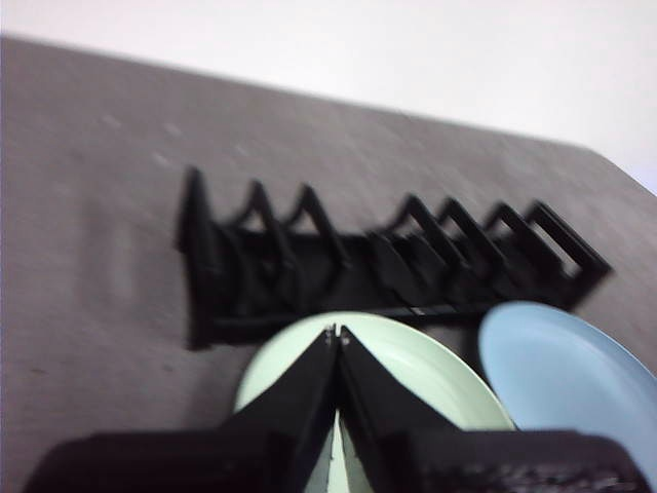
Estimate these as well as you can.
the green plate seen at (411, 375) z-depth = 14.3 in.
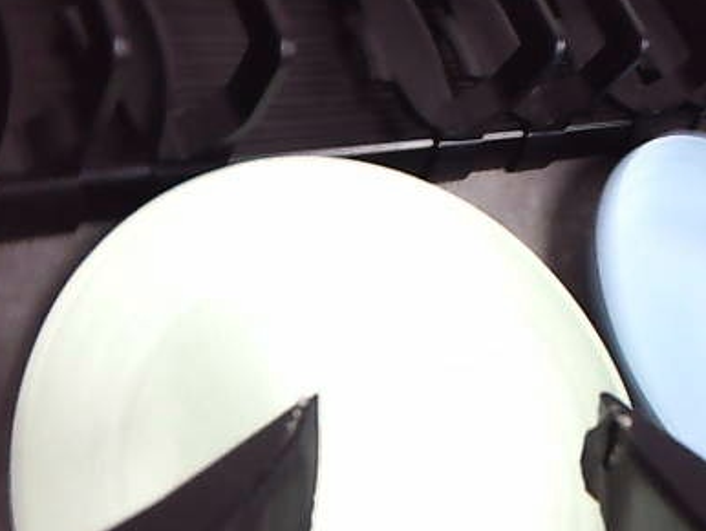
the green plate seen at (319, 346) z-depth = 11.1 in.
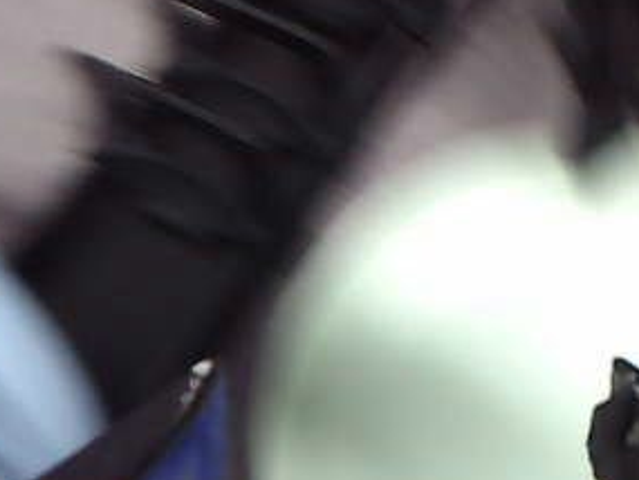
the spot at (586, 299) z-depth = 15.2 in.
